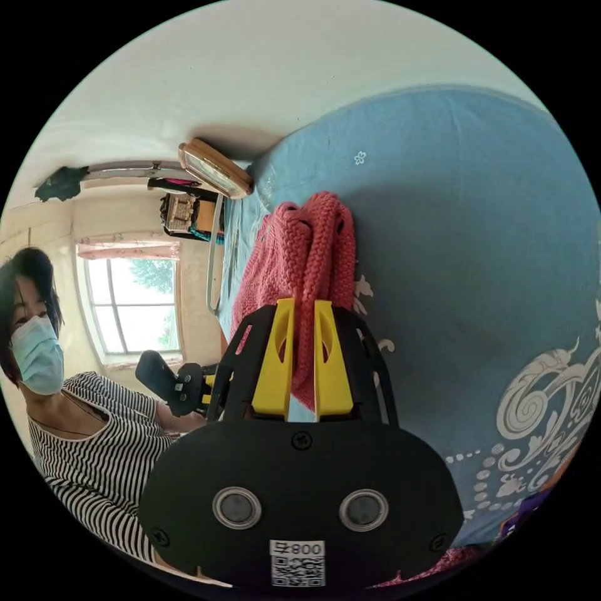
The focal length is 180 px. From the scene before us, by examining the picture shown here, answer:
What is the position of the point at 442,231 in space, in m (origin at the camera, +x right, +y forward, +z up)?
(0.137, 0.129, 0.072)

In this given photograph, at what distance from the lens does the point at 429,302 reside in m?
0.150

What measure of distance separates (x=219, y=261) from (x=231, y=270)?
7.817ft

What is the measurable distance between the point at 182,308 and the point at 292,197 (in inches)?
136.76

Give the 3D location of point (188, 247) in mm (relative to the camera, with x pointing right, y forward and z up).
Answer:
(-1960, 2523, 986)

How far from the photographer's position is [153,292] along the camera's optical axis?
8.866 feet

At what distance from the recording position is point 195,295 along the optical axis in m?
2.949

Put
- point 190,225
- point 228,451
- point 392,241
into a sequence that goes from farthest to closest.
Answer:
point 190,225 > point 392,241 > point 228,451

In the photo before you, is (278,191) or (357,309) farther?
(278,191)

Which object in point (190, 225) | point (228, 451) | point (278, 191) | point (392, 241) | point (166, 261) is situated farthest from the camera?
point (166, 261)

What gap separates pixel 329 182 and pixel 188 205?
2.229m

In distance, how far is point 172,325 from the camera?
3.176 m

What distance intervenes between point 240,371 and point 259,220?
1.866ft

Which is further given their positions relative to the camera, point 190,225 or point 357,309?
point 190,225

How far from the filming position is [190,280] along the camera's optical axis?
2.785 meters

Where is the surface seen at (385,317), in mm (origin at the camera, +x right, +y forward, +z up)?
(99, 195, -14)

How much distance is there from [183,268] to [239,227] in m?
2.652

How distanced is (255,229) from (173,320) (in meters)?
3.718

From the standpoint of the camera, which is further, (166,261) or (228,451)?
(166,261)

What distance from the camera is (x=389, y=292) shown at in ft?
0.623

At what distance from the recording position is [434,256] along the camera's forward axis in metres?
0.142

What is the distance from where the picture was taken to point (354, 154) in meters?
0.199

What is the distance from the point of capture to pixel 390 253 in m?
0.184
